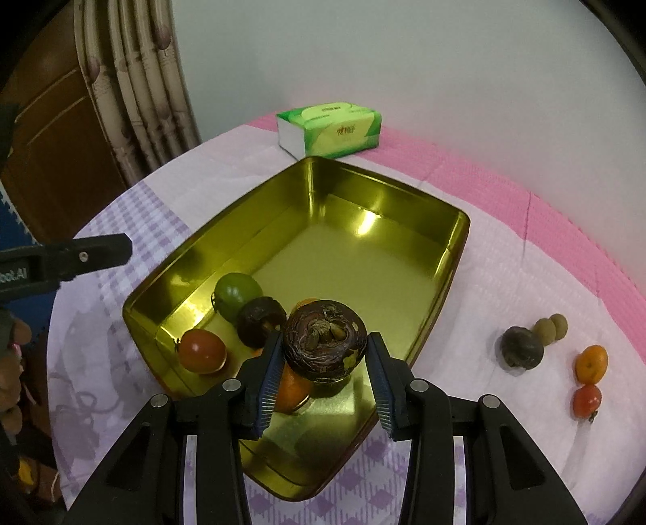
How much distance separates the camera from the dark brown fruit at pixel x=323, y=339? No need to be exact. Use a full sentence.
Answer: The dark brown fruit at pixel x=323, y=339 has a depth from the camera of 11cm.
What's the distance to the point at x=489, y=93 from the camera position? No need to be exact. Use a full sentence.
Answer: The estimated depth of the point at x=489, y=93 from the camera is 24cm.
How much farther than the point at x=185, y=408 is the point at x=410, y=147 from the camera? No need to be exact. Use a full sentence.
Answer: Relative to the camera, the point at x=410, y=147 is deeper than the point at x=185, y=408 by 30cm.
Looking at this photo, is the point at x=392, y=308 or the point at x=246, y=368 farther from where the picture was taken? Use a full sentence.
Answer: Between the point at x=392, y=308 and the point at x=246, y=368, the one lying at greater depth is the point at x=392, y=308.
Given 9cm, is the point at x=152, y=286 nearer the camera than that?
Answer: no
